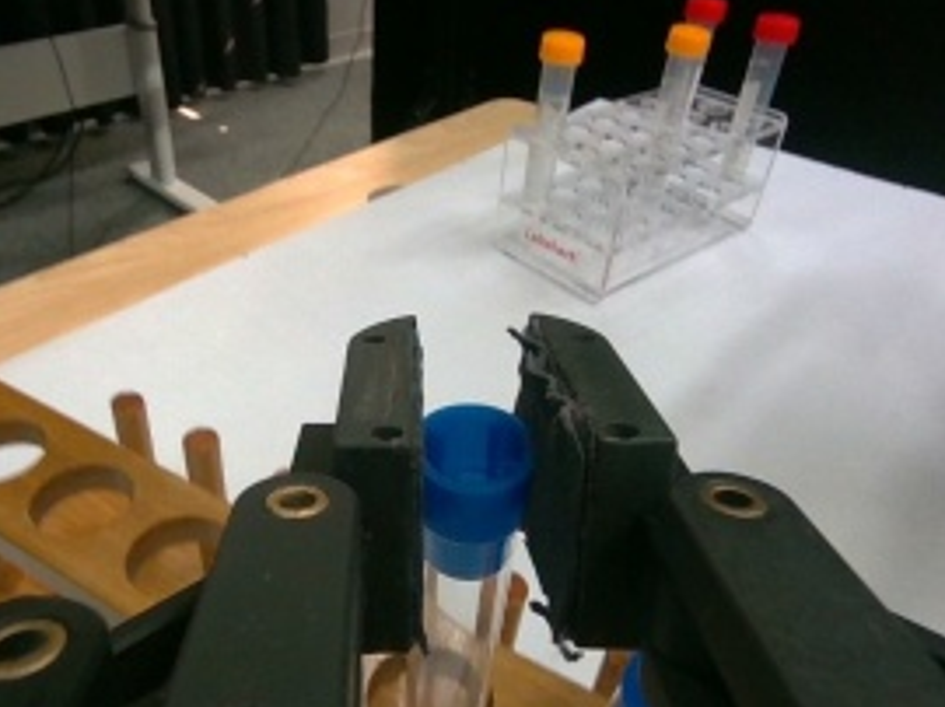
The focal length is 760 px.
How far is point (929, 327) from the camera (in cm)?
39.8
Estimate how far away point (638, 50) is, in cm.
122.2
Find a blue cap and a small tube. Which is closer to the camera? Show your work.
Blue cap: pixel (477, 453), depth ≈ 9.2 cm
Small tube: pixel (778, 26), depth ≈ 40.8 cm
Compare the depths: 9.2 < 40.8
Closer to the camera: blue cap
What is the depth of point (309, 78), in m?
2.652
